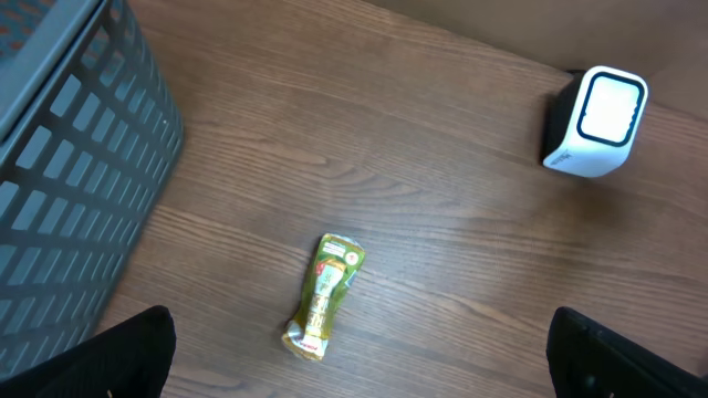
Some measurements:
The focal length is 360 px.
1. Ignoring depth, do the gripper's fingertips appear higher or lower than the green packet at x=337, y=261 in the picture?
lower
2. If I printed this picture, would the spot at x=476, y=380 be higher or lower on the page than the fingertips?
lower
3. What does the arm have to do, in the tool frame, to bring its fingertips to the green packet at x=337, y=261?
1.9 cm left, 16.3 cm down and 25.6 cm forward
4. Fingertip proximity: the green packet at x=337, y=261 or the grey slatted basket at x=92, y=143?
grey slatted basket
